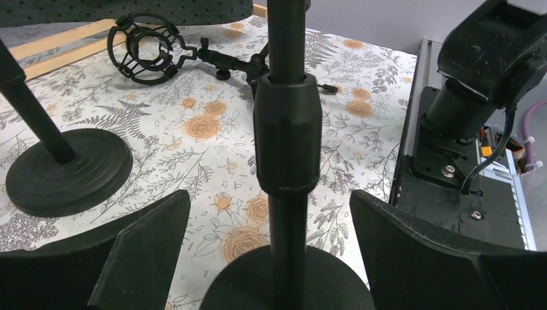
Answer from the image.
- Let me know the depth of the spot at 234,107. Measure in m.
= 0.380
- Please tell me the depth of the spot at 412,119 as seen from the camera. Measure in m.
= 0.381
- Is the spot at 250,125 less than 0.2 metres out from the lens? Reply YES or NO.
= NO
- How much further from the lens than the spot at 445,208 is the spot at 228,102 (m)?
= 0.106
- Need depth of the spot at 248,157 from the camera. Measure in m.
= 0.318
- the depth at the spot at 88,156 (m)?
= 0.278
